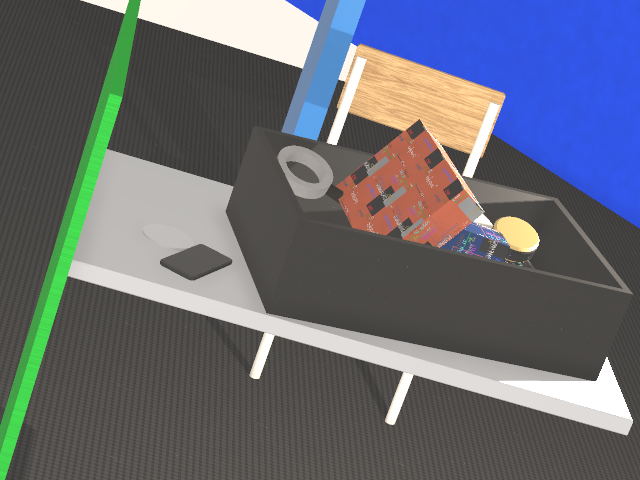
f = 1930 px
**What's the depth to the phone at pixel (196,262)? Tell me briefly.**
Roughly 3.16 m from the viewpoint.

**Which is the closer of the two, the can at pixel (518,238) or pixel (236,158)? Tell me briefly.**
The can at pixel (518,238) is nearer the lens.

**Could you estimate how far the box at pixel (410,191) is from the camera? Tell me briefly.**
Estimated at 3.22 m.

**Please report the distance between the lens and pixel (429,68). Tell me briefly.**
Its depth is about 5.18 m.

